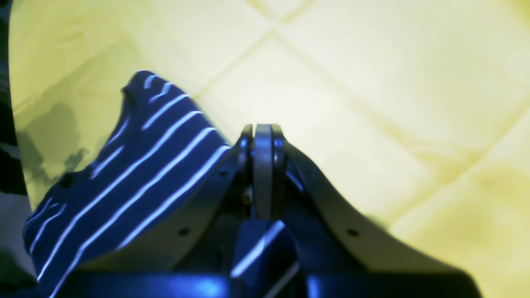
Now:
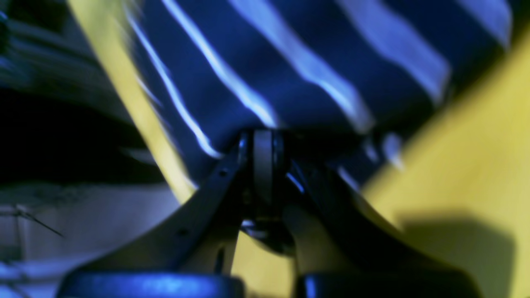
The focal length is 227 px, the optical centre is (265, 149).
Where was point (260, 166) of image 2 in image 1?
moved
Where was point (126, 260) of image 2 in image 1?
on the gripper
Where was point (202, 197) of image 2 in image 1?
on the gripper
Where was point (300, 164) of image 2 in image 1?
on the gripper
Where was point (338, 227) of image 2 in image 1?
on the gripper
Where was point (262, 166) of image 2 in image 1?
moved
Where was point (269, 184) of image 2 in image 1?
moved
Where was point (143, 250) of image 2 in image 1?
on the gripper
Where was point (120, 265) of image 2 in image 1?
on the gripper
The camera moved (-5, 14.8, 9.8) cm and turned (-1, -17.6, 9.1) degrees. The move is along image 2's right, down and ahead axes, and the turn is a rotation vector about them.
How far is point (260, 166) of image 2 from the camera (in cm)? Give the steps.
Same point in image 1: it moved, so can't triangulate
Depth by eye ≈ 9.4 cm
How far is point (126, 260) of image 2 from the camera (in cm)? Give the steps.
Same point in image 1: it moves with the camera, so can't triangulate
Depth by eye ≈ 4.7 cm
